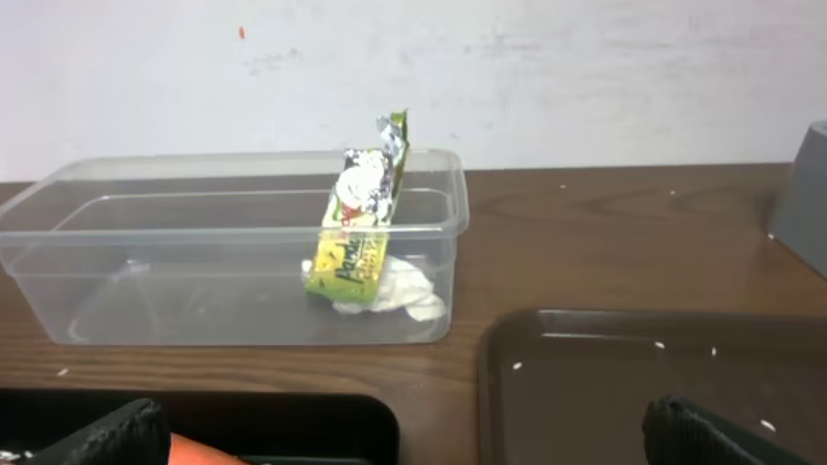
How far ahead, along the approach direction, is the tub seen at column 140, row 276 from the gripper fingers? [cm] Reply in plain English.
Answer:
Moving straight along its axis, the tool tip reaches the level of the tub seen at column 140, row 276 after 20.9 centimetres.
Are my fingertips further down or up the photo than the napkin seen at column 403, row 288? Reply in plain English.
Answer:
The fingertips are further down in the photo.
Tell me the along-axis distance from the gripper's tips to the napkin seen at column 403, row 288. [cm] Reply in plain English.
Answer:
Ignoring sideways offset, the napkin seen at column 403, row 288 is ahead of the fingertips along the tool axis by 20.9 centimetres.
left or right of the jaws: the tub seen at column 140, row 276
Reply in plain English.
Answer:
To bring the tool in line with the tub seen at column 140, row 276, nudge it left.
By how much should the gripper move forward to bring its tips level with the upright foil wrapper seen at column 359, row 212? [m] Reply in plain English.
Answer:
The axial distance from the jaws to the upright foil wrapper seen at column 359, row 212 is 0.282 metres.
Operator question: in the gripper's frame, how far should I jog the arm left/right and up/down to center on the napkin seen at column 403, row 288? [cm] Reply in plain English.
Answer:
The in-plane displacement from the gripper axis to the napkin seen at column 403, row 288 amounts to 0.3 centimetres to the left and 9.6 centimetres down.
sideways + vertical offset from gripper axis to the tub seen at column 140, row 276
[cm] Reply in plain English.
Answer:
The sideways and vertical offset from the gripper's axis to the tub seen at column 140, row 276 is 17.1 centimetres to the left and 8.8 centimetres down.
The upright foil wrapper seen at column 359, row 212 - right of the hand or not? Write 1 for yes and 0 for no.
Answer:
0
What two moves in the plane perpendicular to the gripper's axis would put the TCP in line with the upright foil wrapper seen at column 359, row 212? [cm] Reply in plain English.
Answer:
Aligning the claw with the upright foil wrapper seen at column 359, row 212 in the gripper frame takes 3.6 centimetres to the left and 7.3 centimetres down.
